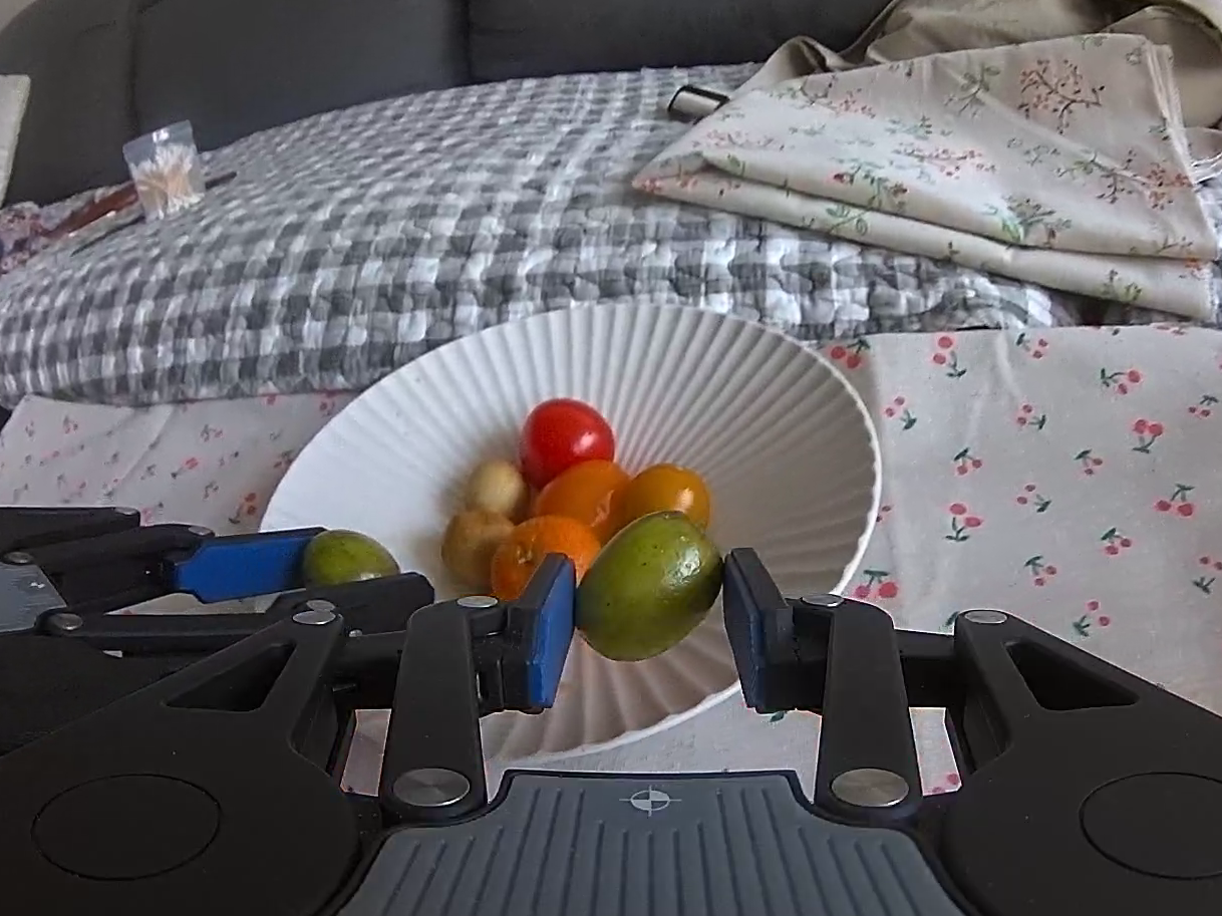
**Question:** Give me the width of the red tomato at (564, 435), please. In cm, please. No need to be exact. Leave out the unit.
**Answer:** 3

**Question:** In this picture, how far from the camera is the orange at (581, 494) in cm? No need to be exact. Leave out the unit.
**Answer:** 25

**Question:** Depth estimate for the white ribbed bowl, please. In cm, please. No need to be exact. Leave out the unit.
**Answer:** 30

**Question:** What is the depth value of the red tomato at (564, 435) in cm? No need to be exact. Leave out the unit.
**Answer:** 28

